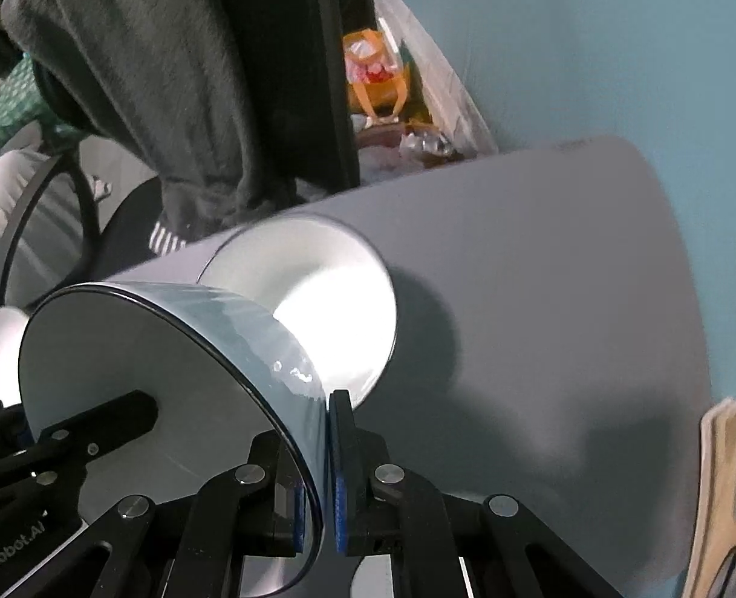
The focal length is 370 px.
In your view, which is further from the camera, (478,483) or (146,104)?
(146,104)

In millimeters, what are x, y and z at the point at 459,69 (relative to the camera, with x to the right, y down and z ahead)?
(163, -377, 526)

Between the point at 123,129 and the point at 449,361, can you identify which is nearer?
the point at 449,361

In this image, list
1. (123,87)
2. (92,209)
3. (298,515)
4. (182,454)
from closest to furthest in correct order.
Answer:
(298,515) < (182,454) < (123,87) < (92,209)

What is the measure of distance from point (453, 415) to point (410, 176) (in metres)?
0.153

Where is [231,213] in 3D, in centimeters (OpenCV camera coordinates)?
(-16.9, -10.9, 44.0)

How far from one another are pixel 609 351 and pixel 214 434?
0.770 feet

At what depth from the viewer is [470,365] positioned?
0.711 ft

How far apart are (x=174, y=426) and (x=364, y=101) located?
72.6 cm

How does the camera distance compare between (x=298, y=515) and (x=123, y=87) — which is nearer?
(x=298, y=515)

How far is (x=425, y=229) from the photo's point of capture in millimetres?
231

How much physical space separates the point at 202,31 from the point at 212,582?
31.9 cm

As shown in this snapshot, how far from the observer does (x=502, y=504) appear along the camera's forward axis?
70mm

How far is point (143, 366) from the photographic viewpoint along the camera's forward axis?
13.2cm

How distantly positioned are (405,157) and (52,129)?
1301 mm

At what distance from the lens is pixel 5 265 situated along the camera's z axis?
0.340m

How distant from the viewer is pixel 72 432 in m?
0.093

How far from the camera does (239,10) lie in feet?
0.656

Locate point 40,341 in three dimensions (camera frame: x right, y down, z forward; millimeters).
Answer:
(-111, 14, 92)

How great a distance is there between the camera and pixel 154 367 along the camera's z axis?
5.28 inches

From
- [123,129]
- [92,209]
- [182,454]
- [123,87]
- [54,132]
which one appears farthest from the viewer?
[54,132]

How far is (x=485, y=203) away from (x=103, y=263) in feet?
1.786

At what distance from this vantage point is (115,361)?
12.4cm
